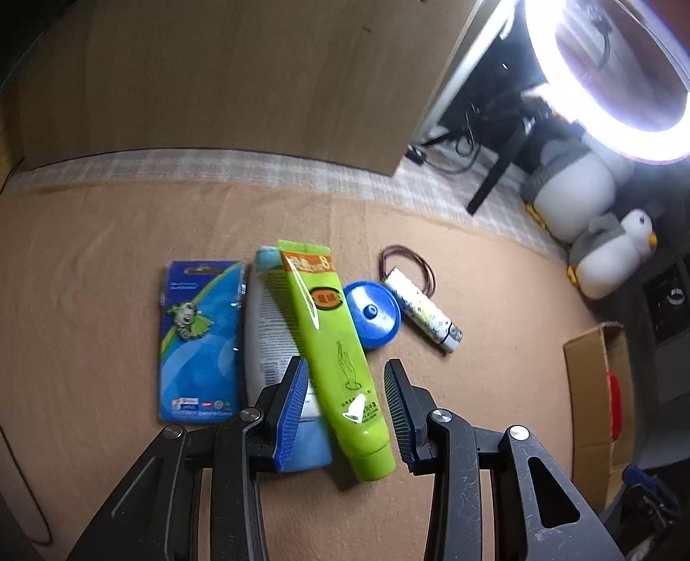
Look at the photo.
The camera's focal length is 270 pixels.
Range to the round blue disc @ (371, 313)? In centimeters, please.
~18.7 centimetres
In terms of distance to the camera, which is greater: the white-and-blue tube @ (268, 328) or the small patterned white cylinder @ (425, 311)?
The small patterned white cylinder
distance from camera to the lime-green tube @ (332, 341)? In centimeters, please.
~15.1 centimetres
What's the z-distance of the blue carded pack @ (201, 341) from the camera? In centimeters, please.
~14.8 centimetres
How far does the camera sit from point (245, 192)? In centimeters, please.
~21.2 centimetres
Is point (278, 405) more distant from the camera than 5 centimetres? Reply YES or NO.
YES
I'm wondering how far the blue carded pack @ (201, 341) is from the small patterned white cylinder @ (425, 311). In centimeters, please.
~16.4 centimetres
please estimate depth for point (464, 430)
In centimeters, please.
~6.8 centimetres
